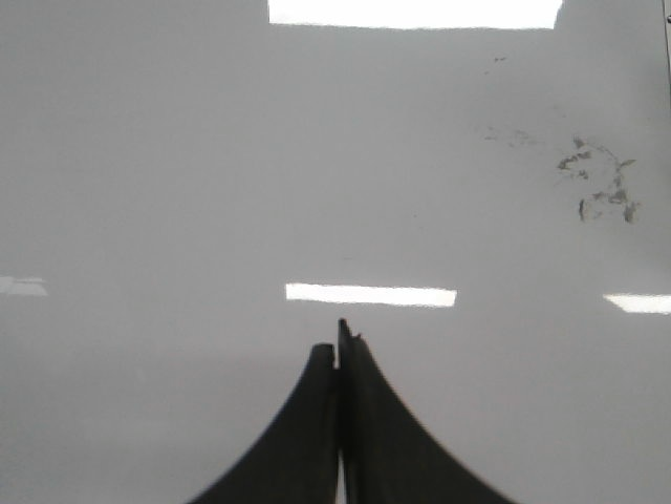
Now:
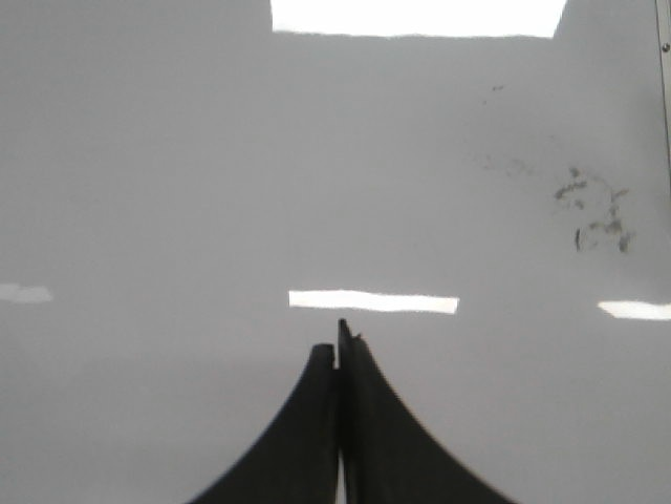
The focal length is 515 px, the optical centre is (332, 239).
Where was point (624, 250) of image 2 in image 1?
[629, 220]
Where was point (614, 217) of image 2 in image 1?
[619, 187]
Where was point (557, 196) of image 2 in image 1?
[560, 167]
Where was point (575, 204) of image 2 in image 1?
[579, 174]
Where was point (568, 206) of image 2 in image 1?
[572, 176]
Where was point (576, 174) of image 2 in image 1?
[579, 145]
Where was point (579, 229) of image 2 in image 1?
[583, 199]
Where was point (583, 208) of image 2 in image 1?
[587, 178]
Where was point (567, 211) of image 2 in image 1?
[571, 181]
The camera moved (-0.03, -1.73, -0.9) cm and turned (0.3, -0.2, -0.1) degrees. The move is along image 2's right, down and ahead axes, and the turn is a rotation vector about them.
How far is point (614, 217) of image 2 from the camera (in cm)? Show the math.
Same point in image 1: (619, 187)
Lens distortion: small
Without the rotation = (619, 187) rotated by (-0.3, 0.2, 0.1) degrees = (621, 190)
Shift in y = 190 - 217 = -27 px
Pixels from centre = 190 - 239 = -49 px
Depth = (focal length × move down - pixels from centre × move ahead) / shift = (515 × (-1.73) - (-49) × (-0.9)) / (-27) = (-890.95 - 44.1) / (-27) = -935.05 / (-27) = 34.6 cm
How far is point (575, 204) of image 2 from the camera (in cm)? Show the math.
Same point in image 1: (579, 174)
Lens distortion: small
Without the rotation = (579, 174) rotated by (-0.3, 0.2, 0.1) degrees = (581, 177)
Shift in y = 177 - 204 = -27 px
Pixels from centre = 177 - 239 = -62 px
Depth = (focal length × move down - pixels from centre × move ahead) / shift = (515 × (-1.73) - (-62) × (-0.9)) / (-27) = (-890.95 - 55.8) / (-27) = -946.75 / (-27) = 35.1 cm
